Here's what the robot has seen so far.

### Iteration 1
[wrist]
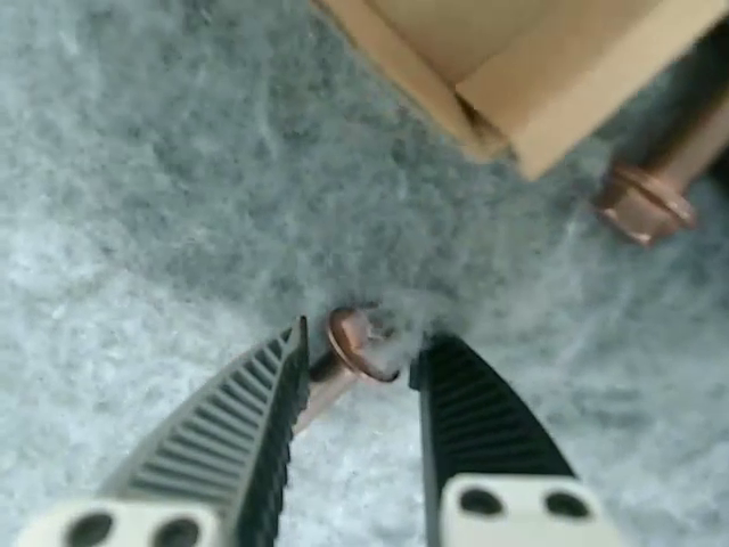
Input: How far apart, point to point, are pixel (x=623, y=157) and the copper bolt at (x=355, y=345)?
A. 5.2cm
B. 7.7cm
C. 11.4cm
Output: B
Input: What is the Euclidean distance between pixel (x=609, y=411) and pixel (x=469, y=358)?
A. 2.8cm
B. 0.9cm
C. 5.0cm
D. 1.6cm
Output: C
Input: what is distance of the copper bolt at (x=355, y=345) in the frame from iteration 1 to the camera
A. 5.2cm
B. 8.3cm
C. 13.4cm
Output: C

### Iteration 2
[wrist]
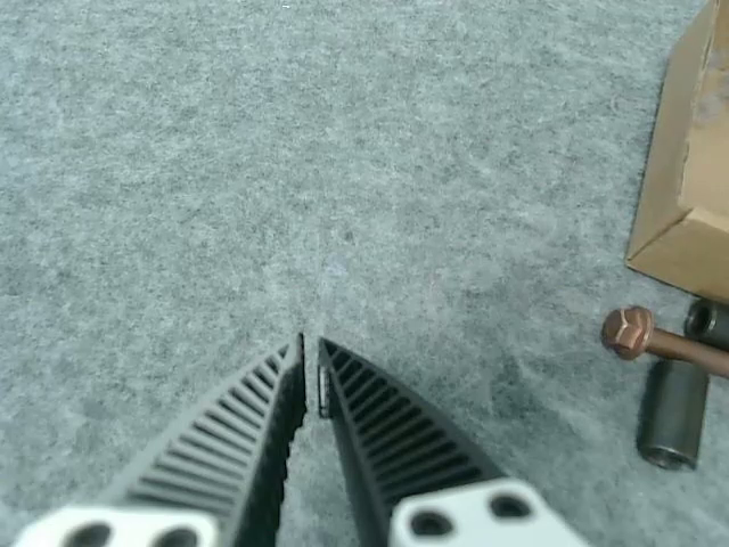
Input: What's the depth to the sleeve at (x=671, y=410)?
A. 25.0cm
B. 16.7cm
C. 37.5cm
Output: B
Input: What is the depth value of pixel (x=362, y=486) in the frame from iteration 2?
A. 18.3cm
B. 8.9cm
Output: B
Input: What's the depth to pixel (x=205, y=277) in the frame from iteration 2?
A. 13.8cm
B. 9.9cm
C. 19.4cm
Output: C
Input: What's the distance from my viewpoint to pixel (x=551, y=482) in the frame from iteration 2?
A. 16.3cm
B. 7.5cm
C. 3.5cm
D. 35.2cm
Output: A
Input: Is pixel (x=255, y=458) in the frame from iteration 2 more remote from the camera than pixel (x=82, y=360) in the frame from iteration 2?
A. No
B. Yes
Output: A
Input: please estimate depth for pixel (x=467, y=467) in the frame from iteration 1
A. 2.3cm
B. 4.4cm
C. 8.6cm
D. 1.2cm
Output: C
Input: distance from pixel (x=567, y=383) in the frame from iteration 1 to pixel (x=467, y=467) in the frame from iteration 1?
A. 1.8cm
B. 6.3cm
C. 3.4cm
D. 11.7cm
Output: B
